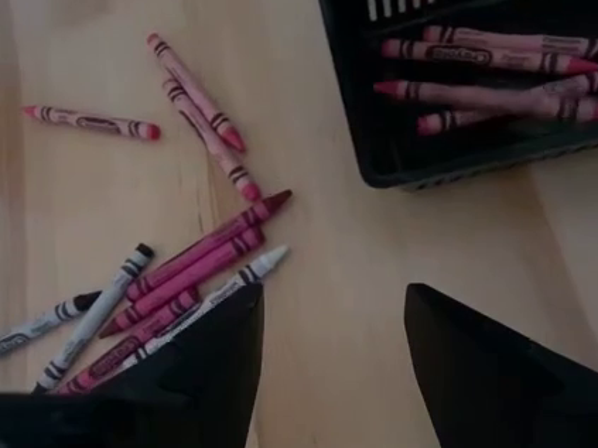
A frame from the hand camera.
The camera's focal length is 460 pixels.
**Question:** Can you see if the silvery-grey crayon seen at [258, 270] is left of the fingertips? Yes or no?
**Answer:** yes

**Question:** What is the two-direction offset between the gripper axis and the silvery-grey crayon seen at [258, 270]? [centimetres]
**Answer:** left: 2.8 centimetres, down: 3.2 centimetres

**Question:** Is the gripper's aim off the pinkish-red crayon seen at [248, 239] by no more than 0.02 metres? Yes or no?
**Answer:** no

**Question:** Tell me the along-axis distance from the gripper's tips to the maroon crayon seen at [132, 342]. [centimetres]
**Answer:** 8.2 centimetres

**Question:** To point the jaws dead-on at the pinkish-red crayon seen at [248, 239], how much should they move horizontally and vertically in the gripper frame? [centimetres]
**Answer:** left: 3.3 centimetres, down: 2.1 centimetres

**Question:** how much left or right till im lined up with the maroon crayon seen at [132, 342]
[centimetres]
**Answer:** left: 8.6 centimetres

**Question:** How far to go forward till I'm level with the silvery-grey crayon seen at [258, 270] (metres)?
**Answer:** 0.088 metres

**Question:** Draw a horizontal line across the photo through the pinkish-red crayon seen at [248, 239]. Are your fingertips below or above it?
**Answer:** below

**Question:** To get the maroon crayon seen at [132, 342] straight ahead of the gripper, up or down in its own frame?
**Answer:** down

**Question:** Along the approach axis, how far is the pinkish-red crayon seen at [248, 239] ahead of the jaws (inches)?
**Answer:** 3.8 inches

